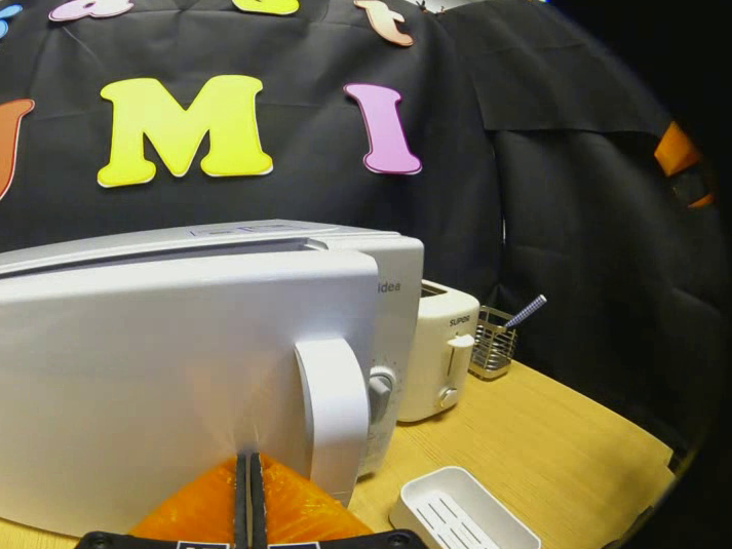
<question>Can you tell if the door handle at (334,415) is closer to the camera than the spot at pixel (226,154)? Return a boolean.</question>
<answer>true</answer>
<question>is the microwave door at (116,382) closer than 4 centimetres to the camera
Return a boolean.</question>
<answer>false</answer>
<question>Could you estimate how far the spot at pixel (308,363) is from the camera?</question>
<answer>Close to 11.5 centimetres.</answer>
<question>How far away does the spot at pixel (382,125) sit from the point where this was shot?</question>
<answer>Roughly 72.4 centimetres from the viewpoint.</answer>
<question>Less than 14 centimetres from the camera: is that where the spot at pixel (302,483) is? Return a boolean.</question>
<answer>true</answer>
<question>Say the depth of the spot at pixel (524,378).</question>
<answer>Somewhere near 45.0 centimetres.</answer>
